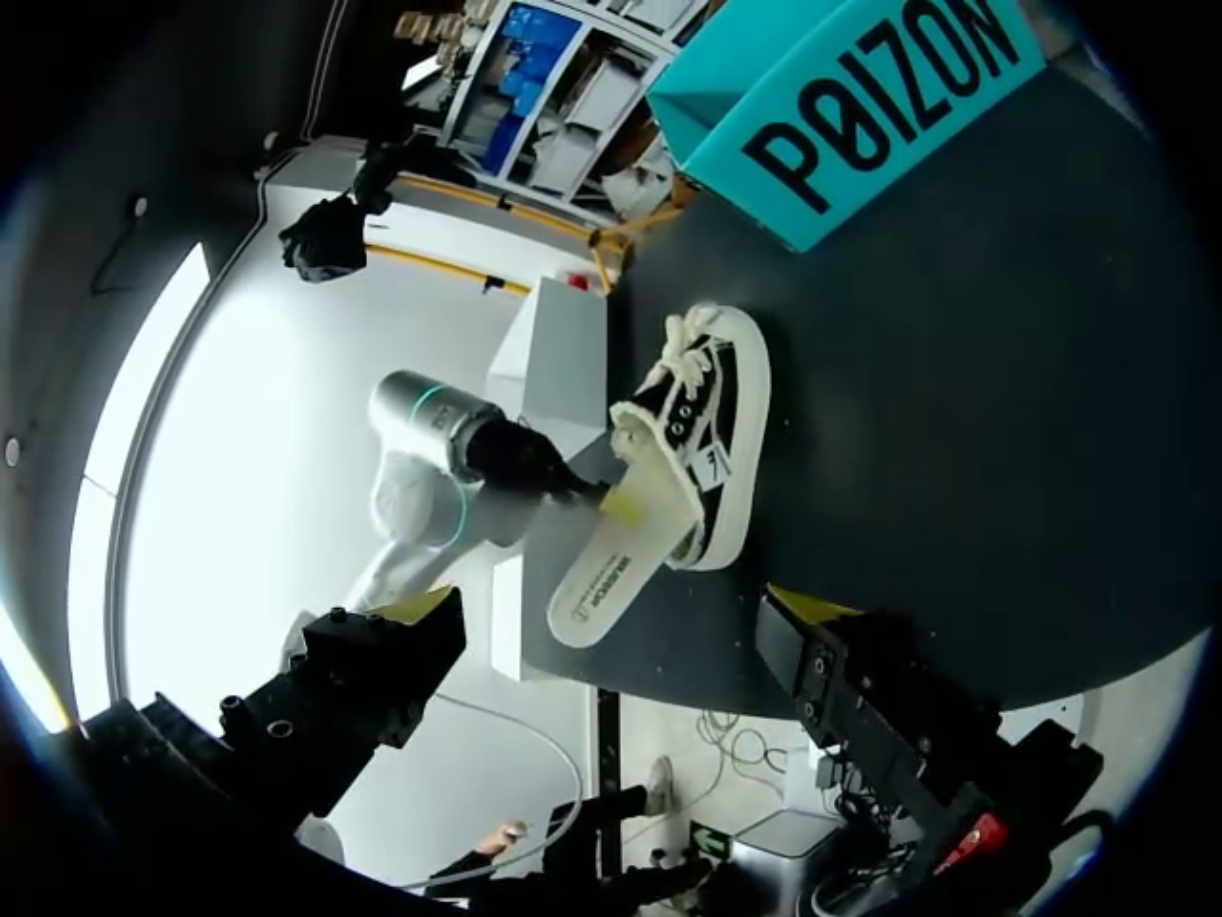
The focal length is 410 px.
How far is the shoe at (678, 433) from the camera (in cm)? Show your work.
True size ≈ 13.4 cm
Edge pixels: (613, 423), (760, 447)
Size in the image = √((760 - 613)² + (447 - 423)²) = 149 px
Distance from the camera = focal length × true size / size in the image = 410 × 13.4 / 149 = 36.9 cm
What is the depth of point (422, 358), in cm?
178.9
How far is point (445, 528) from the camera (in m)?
0.42
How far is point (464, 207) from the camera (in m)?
1.90
